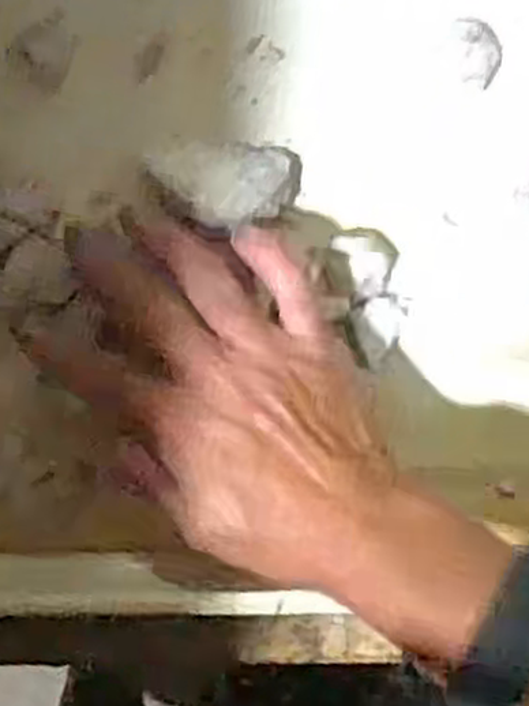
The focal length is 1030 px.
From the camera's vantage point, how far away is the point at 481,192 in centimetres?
43.5

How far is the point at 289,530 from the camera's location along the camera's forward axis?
382 mm

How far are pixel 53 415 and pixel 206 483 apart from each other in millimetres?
76

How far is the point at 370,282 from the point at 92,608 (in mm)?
184

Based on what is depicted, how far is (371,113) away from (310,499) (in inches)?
6.32

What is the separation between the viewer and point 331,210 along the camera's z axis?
43.1cm

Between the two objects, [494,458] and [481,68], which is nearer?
[481,68]

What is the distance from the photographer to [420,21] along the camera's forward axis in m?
0.417

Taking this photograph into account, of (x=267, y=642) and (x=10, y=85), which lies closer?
(x=10, y=85)

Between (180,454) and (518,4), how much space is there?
0.230 metres

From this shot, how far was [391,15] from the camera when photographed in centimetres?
41.6

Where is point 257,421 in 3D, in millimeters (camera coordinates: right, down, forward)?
(-3, 25, 383)

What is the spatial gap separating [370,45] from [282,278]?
0.353 ft

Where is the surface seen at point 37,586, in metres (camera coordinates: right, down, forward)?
(-0.098, 0.100, 0.451)

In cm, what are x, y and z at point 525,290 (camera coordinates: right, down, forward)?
(11.3, -2.7, 45.2)

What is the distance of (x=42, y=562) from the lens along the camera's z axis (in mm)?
450

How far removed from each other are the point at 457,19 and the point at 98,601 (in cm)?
29.0

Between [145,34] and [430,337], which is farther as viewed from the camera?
[430,337]

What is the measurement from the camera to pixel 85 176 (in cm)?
41.2

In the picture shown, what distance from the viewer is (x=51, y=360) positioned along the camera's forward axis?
0.416 meters

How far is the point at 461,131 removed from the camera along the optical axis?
42.7 cm
